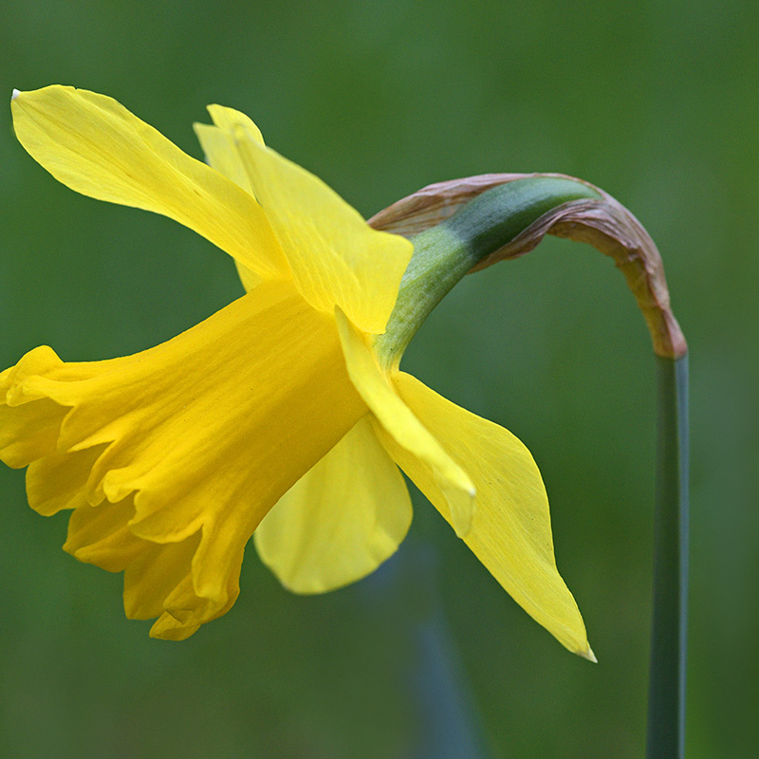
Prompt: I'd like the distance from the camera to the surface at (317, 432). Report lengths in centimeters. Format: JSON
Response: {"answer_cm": 14.9}

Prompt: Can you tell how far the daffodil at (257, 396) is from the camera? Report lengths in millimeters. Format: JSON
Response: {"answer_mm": 148}

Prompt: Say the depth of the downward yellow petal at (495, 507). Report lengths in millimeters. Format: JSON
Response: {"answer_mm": 146}

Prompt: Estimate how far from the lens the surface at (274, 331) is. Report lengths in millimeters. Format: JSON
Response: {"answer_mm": 150}

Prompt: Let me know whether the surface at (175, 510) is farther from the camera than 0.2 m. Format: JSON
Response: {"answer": false}

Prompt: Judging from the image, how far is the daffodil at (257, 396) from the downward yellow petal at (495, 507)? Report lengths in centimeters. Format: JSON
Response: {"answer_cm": 2.8}

